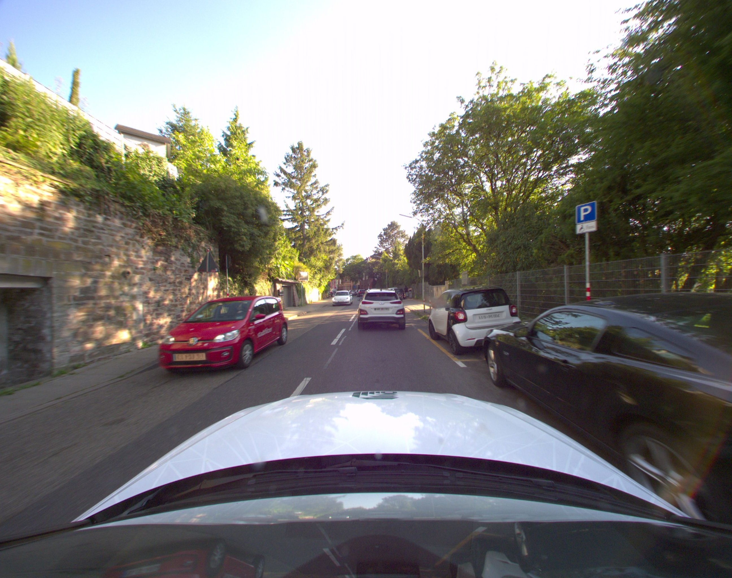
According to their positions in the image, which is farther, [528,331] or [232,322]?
[232,322]

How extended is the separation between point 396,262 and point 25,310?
1810 inches

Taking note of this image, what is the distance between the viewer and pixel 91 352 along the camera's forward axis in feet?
20.0

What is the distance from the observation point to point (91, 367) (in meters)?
5.83

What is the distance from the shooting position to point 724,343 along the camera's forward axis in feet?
5.37

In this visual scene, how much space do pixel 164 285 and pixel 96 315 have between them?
7.29ft

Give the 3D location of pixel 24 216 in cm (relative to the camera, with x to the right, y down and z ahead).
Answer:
(-626, -126, 495)

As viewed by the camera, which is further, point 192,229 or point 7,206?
point 192,229

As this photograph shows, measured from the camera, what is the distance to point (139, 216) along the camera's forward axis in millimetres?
7391

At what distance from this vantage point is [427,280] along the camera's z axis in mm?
30015

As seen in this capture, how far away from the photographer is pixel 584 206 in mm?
6324

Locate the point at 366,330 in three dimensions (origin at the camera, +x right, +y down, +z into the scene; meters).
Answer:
(-0.18, 1.59, 10.08)

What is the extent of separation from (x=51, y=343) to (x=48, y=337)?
0.50 ft

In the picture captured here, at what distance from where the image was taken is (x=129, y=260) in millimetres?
7099

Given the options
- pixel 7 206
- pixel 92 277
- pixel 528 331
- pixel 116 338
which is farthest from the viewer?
pixel 116 338

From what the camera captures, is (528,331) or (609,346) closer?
(609,346)

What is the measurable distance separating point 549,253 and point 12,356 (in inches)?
526

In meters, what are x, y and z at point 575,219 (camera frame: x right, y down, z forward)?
(4.85, -1.59, 6.51)

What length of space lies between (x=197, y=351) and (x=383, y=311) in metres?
5.83

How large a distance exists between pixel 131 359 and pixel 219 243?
6.34 meters

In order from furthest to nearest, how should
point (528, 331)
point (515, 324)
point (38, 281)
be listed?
point (38, 281), point (515, 324), point (528, 331)

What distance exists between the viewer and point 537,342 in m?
3.14

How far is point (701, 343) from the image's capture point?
1664 millimetres
